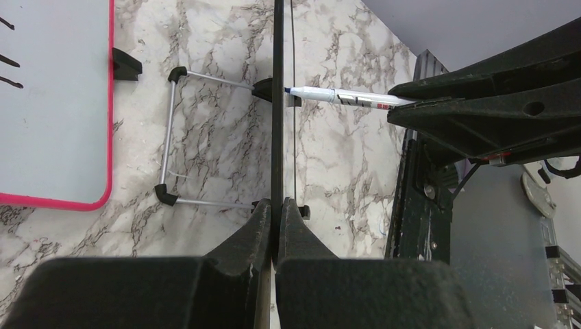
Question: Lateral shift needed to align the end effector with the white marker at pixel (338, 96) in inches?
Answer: right by 1.5

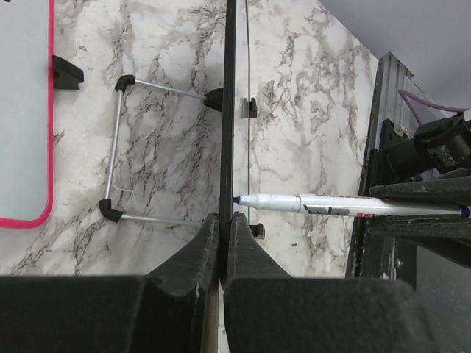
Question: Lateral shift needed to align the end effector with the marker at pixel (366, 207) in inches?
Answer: right by 2.7

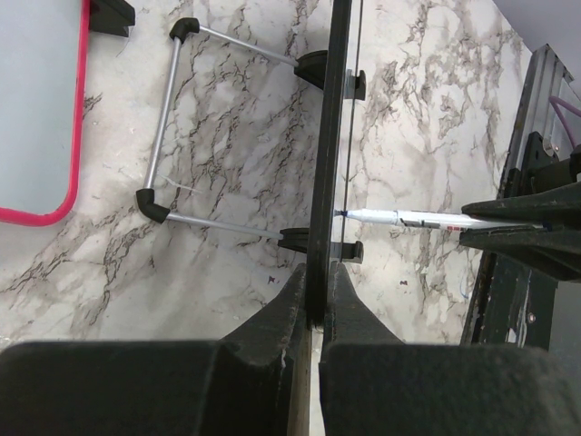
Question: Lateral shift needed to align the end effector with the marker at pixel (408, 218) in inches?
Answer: right by 1.9

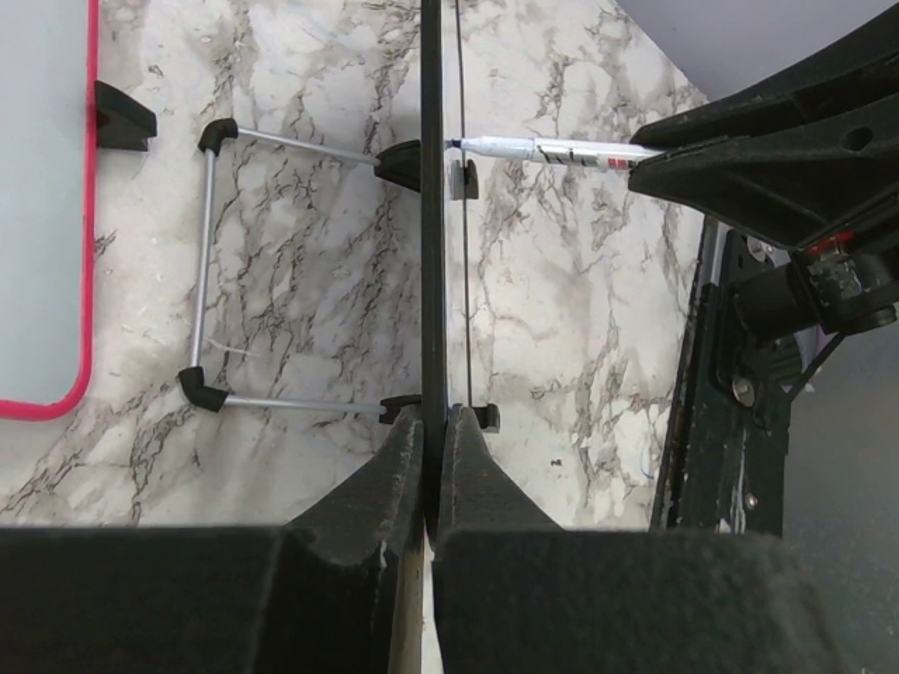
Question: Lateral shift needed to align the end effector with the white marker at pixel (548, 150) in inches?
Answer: right by 1.6

